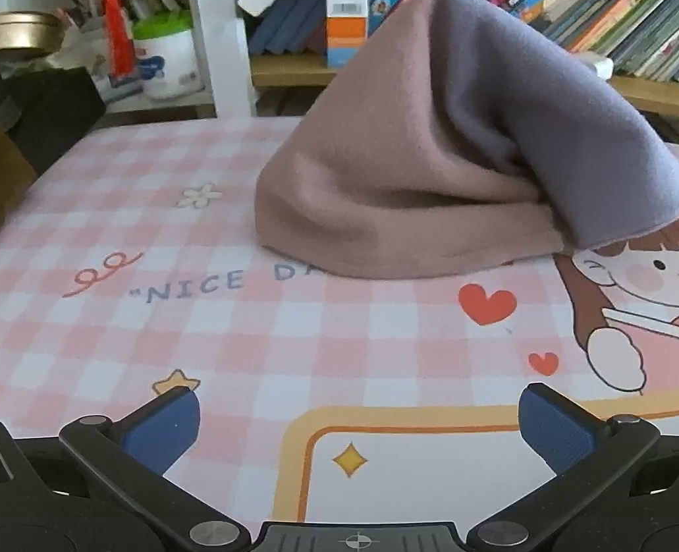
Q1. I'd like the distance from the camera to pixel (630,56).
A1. I'd estimate 45.1 centimetres.

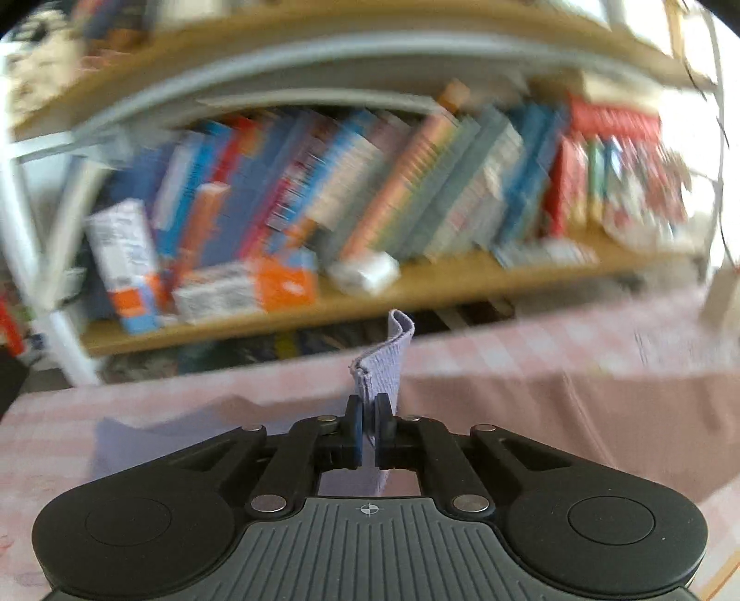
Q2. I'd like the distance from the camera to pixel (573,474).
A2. I'd estimate 6.1 centimetres.

